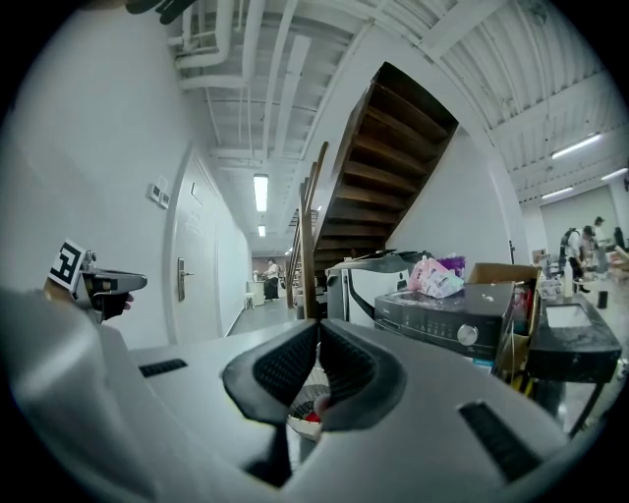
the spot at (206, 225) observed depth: 147 cm
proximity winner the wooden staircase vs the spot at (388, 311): The spot at (388, 311)
